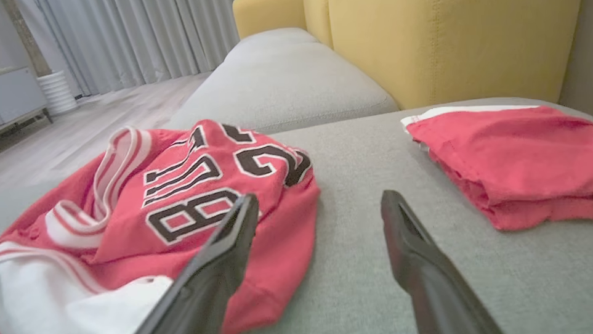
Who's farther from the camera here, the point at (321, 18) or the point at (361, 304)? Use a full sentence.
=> As for the point at (321, 18) and the point at (361, 304), the farther away is the point at (321, 18).
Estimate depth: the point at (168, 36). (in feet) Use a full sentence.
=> The camera is separated from the point at (168, 36) by 11.6 ft.
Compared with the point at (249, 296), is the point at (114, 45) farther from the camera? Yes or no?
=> Yes.
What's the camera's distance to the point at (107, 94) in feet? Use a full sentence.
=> From the viewpoint of this photo, the point at (107, 94) is 11.7 ft away.
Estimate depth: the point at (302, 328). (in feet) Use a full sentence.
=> The point at (302, 328) lies at roughly 0.6 ft from the camera.
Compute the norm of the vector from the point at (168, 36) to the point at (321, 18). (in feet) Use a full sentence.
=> As the crow flies, the point at (168, 36) to the point at (321, 18) is 8.2 ft.
